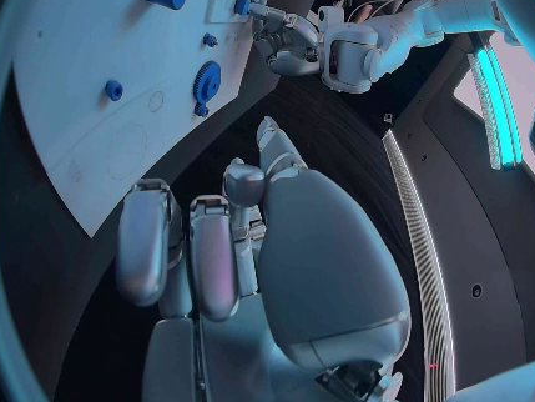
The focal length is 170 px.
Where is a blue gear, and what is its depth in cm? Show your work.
Position in the image: (207, 83)
Edge pixels: (195, 111), (216, 63)
Apparent size = sqrt((216 - 195)**2 + (111 - 63)**2) = 52 px
Physical size ~ 7.5 cm
Depth = focal length * physical size / apparent size = 170 * 7.5 / 52 = 24.5 cm
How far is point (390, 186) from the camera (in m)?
2.11
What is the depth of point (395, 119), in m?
2.90
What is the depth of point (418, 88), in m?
2.45
